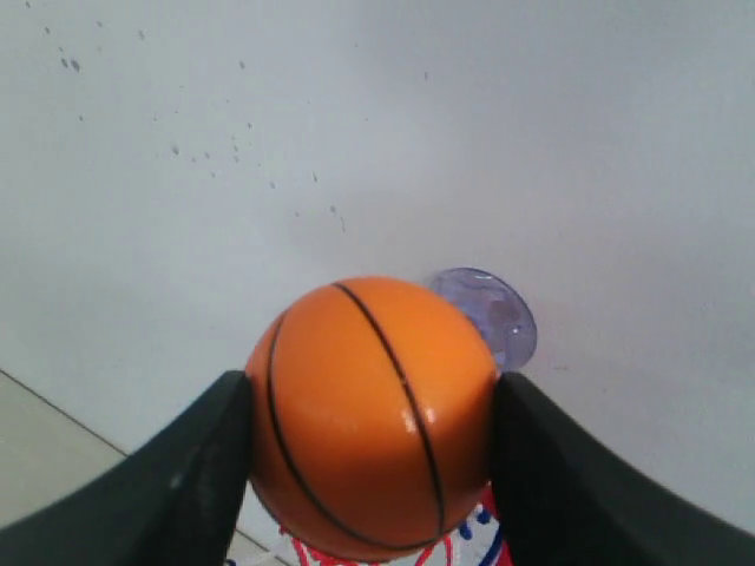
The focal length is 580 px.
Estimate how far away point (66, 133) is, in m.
0.297
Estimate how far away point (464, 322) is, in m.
0.121
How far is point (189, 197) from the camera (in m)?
0.258
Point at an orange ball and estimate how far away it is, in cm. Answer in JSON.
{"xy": [373, 374], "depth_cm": 10.3}
